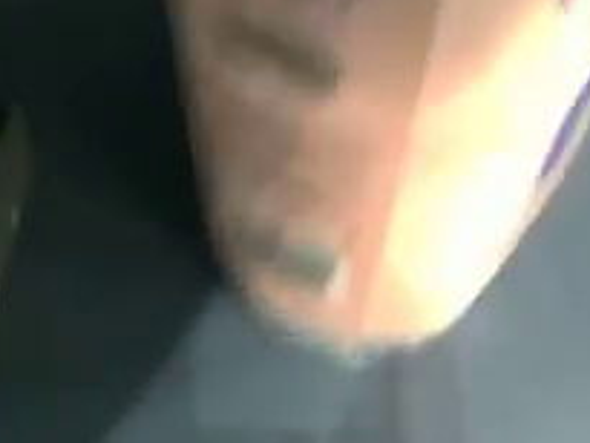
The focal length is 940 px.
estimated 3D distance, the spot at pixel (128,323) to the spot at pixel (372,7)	15.9cm
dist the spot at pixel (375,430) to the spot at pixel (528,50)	13.5cm
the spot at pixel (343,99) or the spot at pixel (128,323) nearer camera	the spot at pixel (343,99)
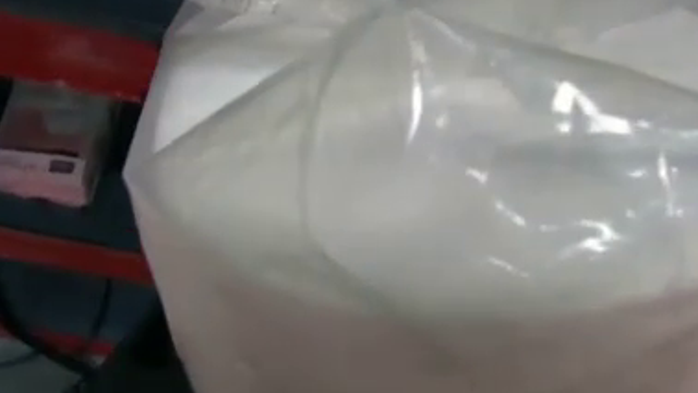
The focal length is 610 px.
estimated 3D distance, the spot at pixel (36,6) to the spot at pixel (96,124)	42.8cm
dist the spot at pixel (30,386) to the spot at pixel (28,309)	14.2cm
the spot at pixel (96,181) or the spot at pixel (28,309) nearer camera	the spot at pixel (96,181)
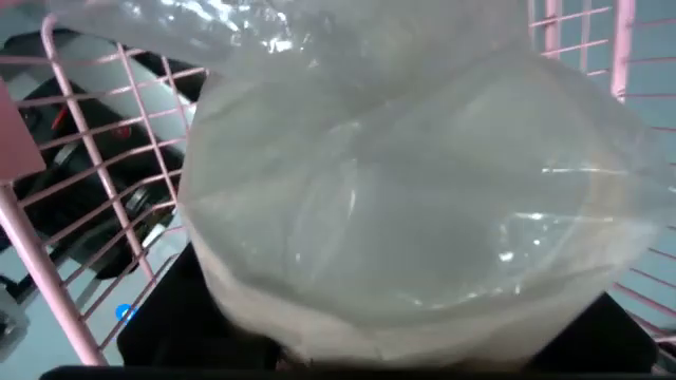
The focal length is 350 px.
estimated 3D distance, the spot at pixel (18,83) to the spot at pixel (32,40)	8.3cm
